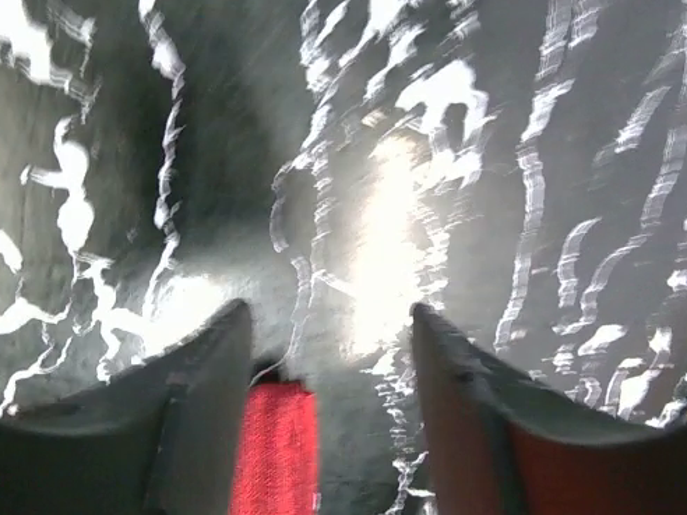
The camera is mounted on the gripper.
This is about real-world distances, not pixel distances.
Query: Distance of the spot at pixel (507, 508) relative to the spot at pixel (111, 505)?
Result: Around 5 cm, point to point.
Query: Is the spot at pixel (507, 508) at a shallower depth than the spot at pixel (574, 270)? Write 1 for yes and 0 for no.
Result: 1
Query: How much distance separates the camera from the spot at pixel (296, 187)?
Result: It's roughly 18 cm from the lens.
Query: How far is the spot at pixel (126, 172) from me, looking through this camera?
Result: The spot at pixel (126, 172) sits about 15 cm away.
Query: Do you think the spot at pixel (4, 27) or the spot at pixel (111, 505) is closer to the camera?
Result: The spot at pixel (111, 505) is closest.
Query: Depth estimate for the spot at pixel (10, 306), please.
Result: Estimated at 16 cm.
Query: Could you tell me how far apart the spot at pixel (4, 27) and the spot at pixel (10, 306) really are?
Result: About 8 cm, straight-line.
